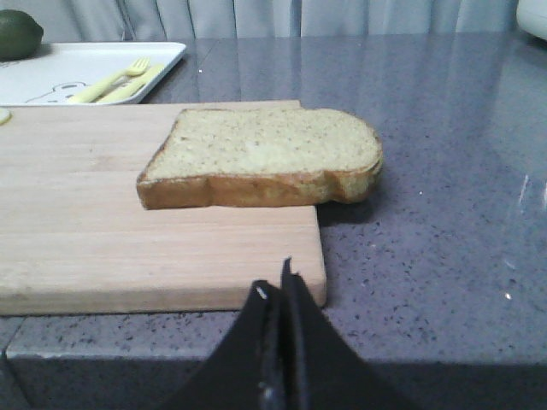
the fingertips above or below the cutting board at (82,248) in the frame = Below
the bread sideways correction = Left: 0.9 centimetres
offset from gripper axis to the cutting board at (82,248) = Left: 9.9 centimetres, down: 3.0 centimetres
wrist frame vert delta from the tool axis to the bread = Up: 0.3 centimetres
